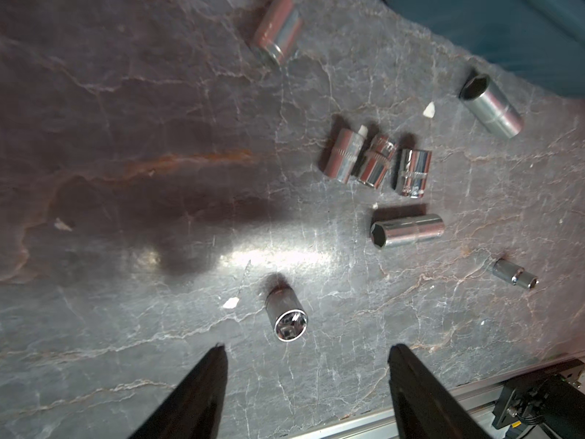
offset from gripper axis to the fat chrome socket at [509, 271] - Right: 18 centimeters and down: 5 centimeters
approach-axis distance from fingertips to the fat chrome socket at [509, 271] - 11 centimeters
